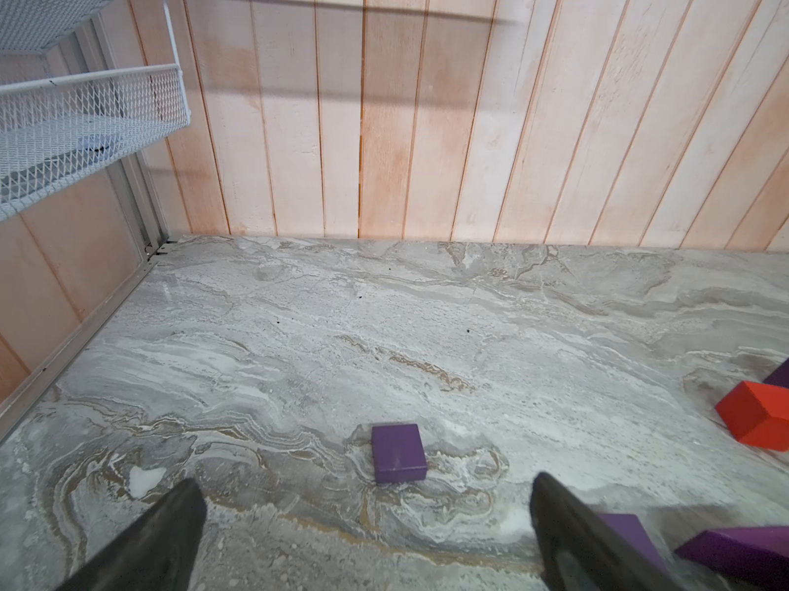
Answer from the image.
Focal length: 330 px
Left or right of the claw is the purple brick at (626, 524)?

right

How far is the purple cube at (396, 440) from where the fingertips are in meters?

roughly 0.118 m

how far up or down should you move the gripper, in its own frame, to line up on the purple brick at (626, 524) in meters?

0.090 m down

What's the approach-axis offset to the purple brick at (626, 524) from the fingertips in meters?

roughly 0.044 m

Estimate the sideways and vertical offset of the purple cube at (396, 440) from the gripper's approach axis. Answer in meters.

0.018 m right, then 0.078 m down

